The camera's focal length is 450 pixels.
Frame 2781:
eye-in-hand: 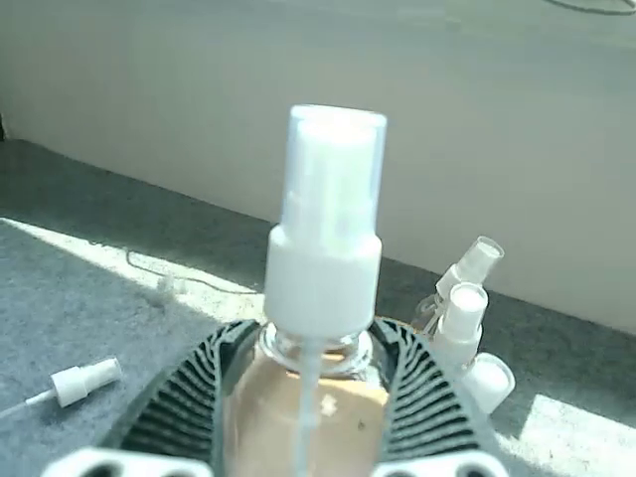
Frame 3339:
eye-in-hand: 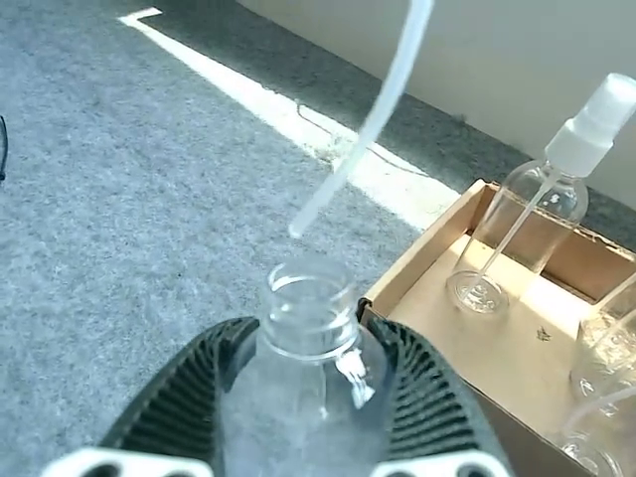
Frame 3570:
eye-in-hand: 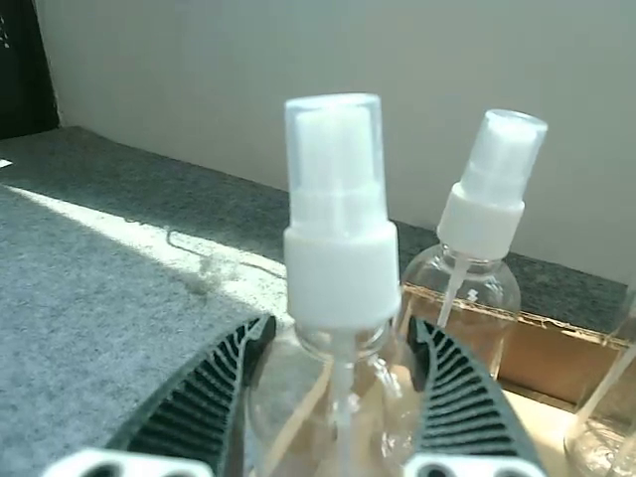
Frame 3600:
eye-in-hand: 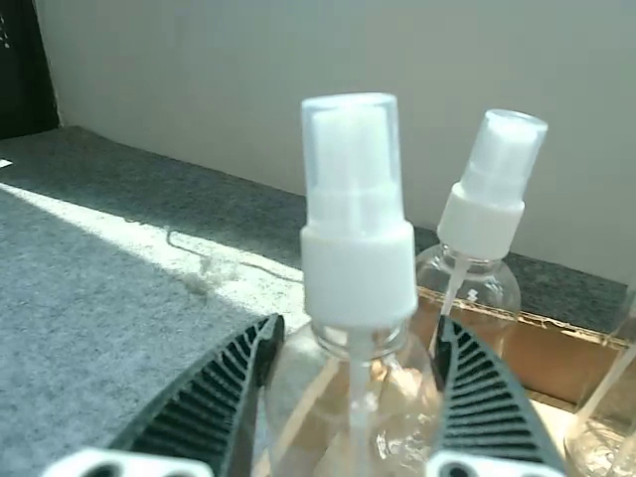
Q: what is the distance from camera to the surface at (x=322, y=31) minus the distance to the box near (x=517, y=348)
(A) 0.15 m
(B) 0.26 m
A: A
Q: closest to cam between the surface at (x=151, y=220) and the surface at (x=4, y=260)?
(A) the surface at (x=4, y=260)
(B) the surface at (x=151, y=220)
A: A
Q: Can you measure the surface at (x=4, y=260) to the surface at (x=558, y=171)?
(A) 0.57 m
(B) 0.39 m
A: B
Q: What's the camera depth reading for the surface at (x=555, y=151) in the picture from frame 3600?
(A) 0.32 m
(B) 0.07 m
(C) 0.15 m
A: A
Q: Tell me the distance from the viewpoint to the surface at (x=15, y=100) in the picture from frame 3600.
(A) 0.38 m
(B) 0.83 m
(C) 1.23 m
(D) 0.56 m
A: D
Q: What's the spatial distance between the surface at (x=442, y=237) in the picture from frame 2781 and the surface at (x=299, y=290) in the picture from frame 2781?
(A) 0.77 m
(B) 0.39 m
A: B
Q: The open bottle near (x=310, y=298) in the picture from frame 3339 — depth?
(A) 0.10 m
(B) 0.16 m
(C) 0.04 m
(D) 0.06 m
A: A
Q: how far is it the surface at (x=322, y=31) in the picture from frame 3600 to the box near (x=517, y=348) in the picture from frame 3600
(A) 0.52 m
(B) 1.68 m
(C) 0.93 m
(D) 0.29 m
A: D
